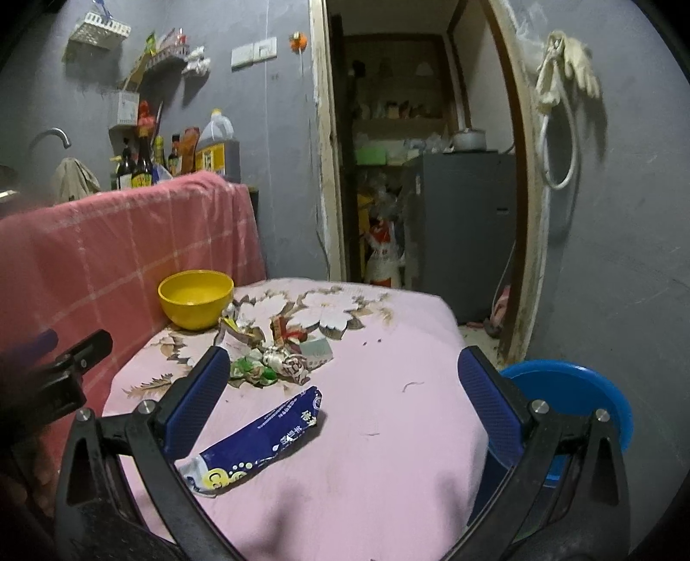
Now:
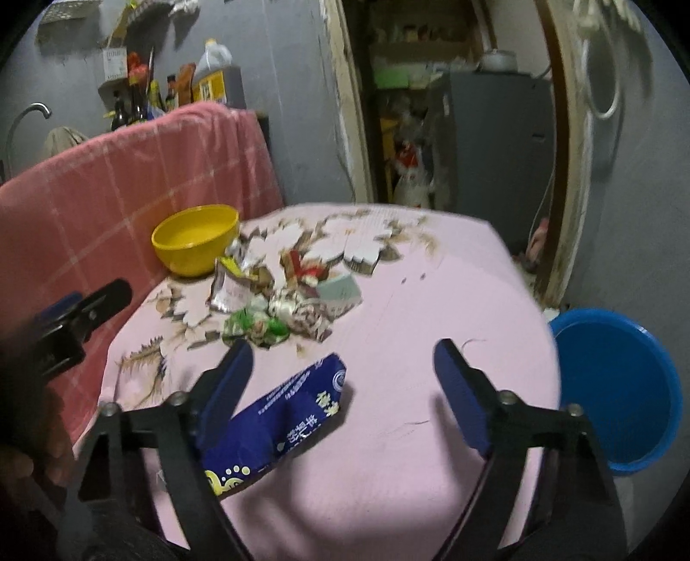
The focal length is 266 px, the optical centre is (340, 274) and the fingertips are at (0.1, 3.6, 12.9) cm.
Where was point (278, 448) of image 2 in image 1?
[274, 449]
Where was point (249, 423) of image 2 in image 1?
[250, 433]
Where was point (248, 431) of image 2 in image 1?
[249, 438]
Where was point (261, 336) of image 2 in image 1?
[257, 378]
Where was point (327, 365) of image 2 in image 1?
[308, 394]
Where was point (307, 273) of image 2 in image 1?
[291, 336]
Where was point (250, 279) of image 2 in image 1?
[248, 336]
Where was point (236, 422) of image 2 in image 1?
[240, 433]
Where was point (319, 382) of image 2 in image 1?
[303, 405]
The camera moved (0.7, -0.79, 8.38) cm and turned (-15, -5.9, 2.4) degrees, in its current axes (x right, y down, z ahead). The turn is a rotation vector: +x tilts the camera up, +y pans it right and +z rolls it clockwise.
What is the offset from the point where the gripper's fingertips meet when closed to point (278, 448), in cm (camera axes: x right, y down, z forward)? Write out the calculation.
Same point in image 1: (274, 449)
Lens distortion: too large to triangulate
Depth ≈ 12.3 cm
Right of the camera ≈ -3.5 cm
Down from the camera ≈ 9.8 cm
From the fingertips = (right, down, depth) - fingertips = (-3.5, 9.8, 12.3) - (0.1, 3.6, 12.9) = (-3.6, 6.2, -0.6) cm
Between the fingers? no
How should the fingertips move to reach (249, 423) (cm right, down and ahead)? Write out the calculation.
Same point in image 1: (250, 433)
Lens distortion: too large to triangulate
Depth ≈ 13.8 cm
Right of the camera ≈ -5.6 cm
Down from the camera ≈ 9.3 cm
From the fingertips = (right, down, depth) - fingertips = (-5.6, 9.3, 13.8) - (0.1, 3.6, 12.9) = (-5.7, 5.7, 0.9) cm
Between the fingers? no
